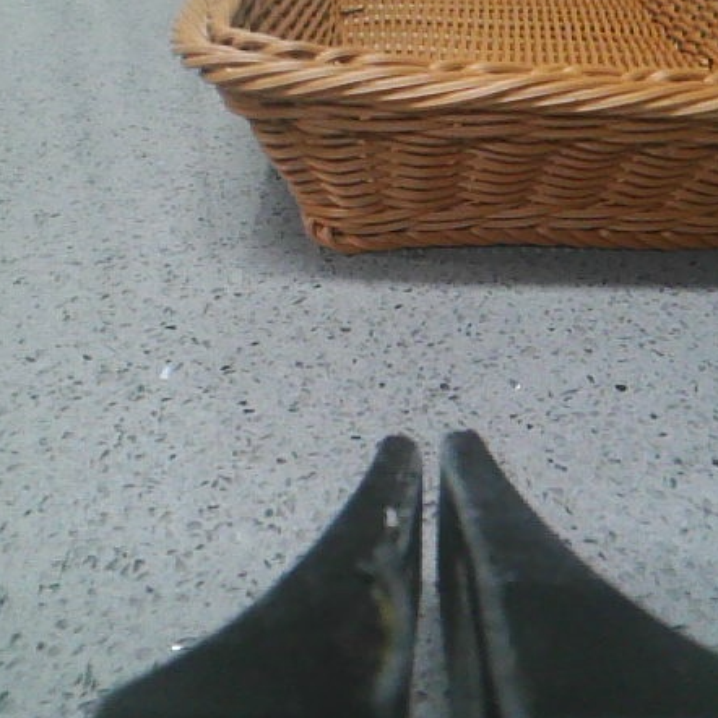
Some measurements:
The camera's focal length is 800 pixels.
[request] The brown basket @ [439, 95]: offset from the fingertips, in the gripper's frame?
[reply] 0.4 cm to the right, then 5.2 cm up, then 9.5 cm forward
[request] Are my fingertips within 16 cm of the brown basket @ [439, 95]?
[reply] yes
